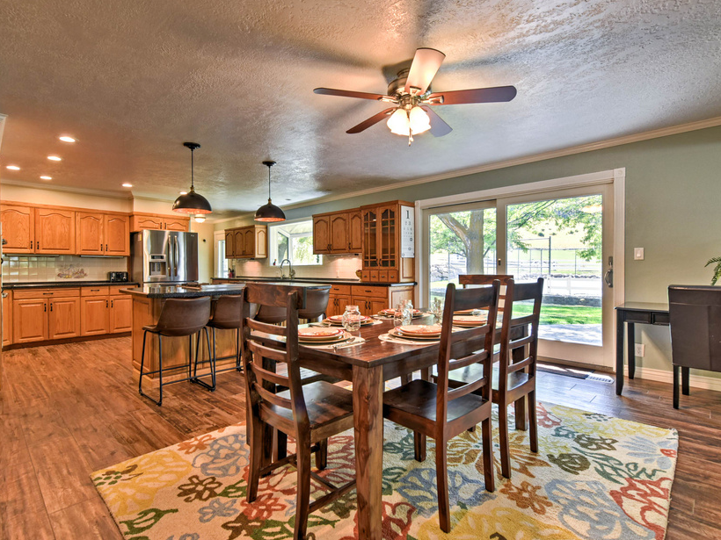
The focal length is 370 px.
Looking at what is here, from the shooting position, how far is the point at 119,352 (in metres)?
4.94

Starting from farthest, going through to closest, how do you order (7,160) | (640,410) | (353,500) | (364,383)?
1. (7,160)
2. (640,410)
3. (353,500)
4. (364,383)

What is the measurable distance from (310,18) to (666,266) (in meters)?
3.86

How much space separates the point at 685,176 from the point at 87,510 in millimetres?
5071

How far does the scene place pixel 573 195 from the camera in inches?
168

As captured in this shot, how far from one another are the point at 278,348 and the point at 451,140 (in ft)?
10.2

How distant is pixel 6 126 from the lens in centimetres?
318

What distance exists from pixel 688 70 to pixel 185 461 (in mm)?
4016

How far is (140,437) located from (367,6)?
2917 millimetres

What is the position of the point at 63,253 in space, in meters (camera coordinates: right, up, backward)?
(-4.81, 0.27, -5.78)

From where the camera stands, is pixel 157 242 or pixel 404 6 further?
pixel 157 242

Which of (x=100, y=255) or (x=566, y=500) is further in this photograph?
(x=100, y=255)

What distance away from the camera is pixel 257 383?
69.1 inches

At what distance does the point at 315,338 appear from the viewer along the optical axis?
67.2 inches

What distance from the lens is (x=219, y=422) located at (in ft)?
8.86

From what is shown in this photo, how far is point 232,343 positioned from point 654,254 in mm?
4455

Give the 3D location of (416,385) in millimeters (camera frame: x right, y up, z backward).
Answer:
(291, -617, -2018)

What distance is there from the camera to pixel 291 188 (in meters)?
6.07

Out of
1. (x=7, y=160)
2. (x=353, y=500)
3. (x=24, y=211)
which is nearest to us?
(x=353, y=500)

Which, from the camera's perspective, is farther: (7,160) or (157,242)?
(157,242)

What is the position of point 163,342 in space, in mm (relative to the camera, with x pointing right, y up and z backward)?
(-1966, -714, -3629)

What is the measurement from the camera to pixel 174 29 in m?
1.93

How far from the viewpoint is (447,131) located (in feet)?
8.69
